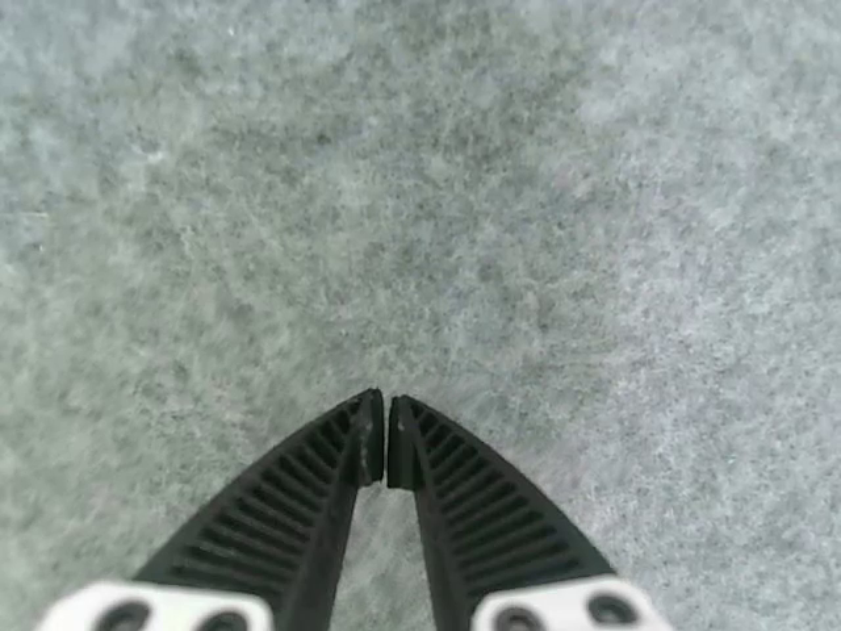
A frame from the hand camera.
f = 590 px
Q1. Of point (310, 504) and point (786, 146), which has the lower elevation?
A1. Point (786, 146)

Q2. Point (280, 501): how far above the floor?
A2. About 3.8 cm

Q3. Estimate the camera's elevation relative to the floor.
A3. About 13.0 cm

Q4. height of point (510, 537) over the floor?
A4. About 4.8 cm

